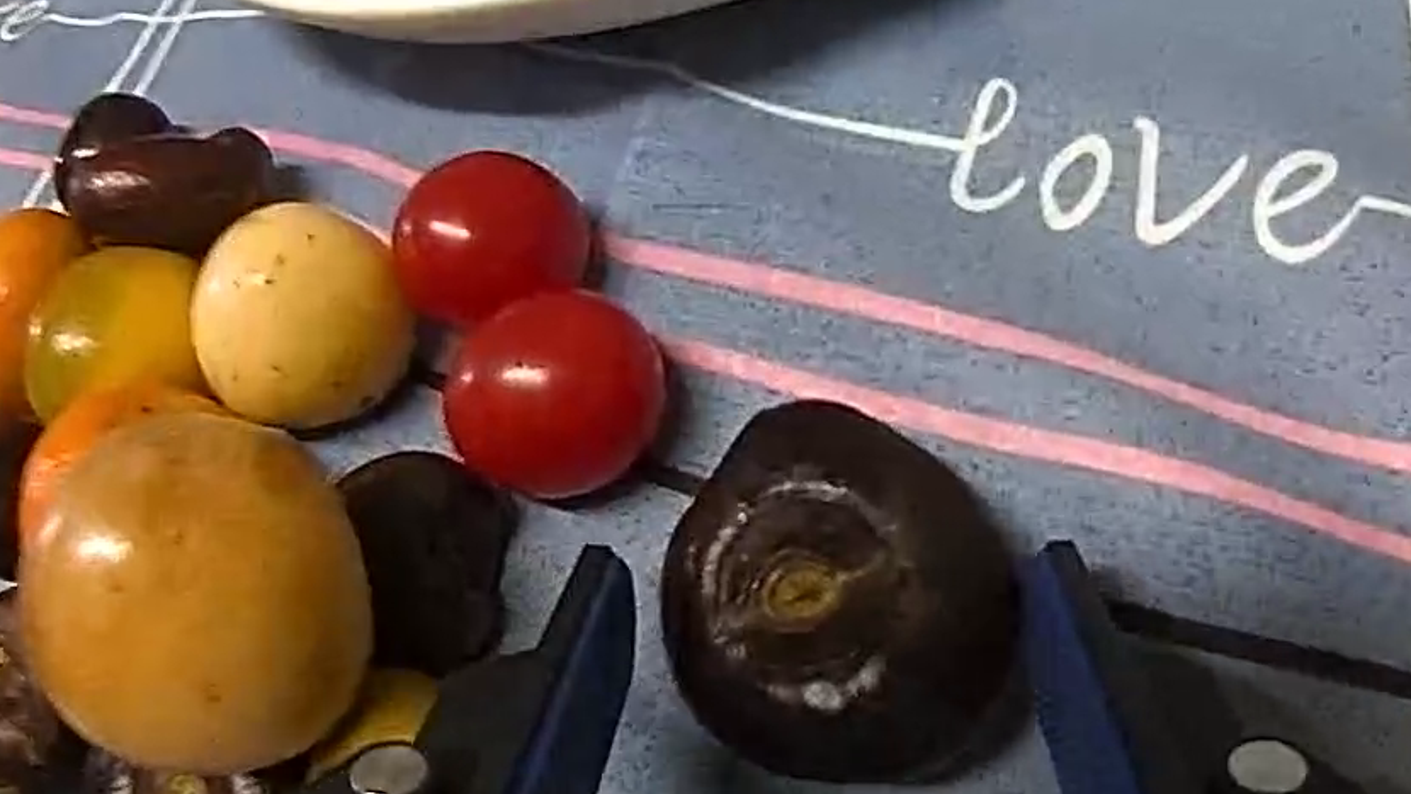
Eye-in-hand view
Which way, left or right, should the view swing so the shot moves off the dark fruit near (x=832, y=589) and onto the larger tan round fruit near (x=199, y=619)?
left

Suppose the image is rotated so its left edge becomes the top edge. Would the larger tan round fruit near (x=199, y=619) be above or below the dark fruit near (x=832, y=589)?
above

